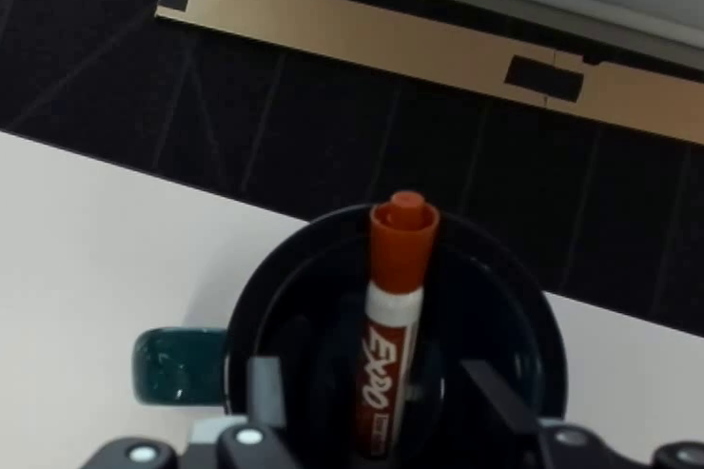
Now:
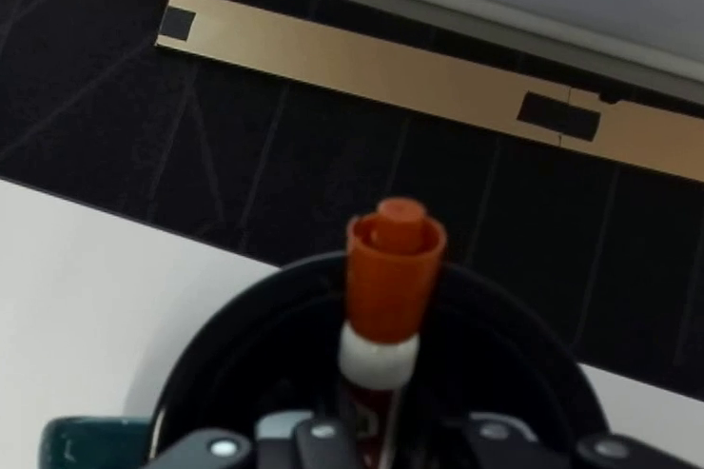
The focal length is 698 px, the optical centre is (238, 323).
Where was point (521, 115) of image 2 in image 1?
[508, 78]
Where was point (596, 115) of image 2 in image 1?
[579, 77]
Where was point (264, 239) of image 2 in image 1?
[264, 202]
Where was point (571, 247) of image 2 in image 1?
[556, 205]
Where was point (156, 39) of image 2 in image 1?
[155, 10]
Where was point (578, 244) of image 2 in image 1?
[563, 201]
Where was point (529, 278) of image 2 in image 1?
[516, 234]
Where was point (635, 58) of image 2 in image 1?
[617, 20]
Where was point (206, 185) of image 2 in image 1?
[208, 151]
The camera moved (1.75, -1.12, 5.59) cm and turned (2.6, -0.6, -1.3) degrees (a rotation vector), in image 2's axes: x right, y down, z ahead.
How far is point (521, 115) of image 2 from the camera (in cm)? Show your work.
Same point in image 1: (508, 78)
Lens distortion: small
Corrected for the turn = (508, 78) rotated by (-2.6, 0.6, 1.3) degrees = (518, 118)
Parallax in x = 518 - 521 = -3 px, too small to triangulate
Depth by eye ≈ 107.2 cm
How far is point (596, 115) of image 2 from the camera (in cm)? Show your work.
Same point in image 1: (579, 77)
Lens distortion: small
Corrected for the turn = (579, 77) rotated by (-2.6, 0.6, 1.3) degrees = (588, 119)
Parallax in x = 588 - 596 = -8 px, too small to triangulate
Depth by eye ≈ 107.4 cm
